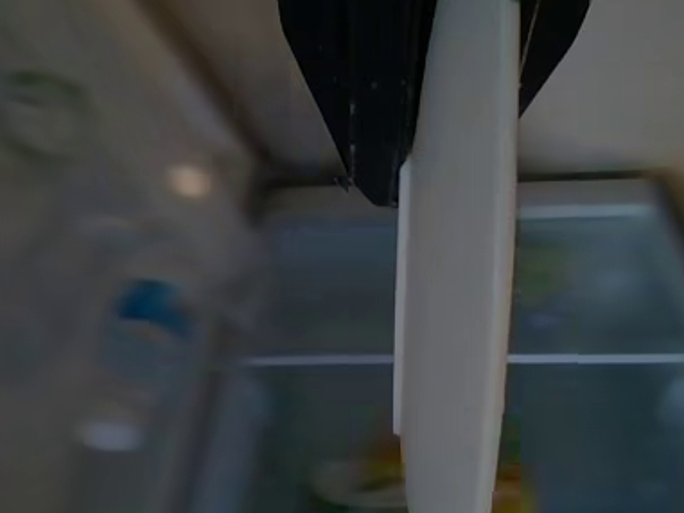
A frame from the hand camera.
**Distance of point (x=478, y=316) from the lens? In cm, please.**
7.0 centimetres

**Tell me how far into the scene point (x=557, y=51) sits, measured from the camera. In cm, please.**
7.5 centimetres

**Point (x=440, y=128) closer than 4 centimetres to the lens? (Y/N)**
N

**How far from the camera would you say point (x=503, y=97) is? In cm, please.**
6.4 centimetres

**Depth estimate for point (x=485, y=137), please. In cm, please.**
6.7 centimetres

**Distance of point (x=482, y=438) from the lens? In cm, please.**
7.3 centimetres

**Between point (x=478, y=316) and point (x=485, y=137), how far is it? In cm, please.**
1.8 centimetres

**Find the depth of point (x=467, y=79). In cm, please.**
7.0 centimetres

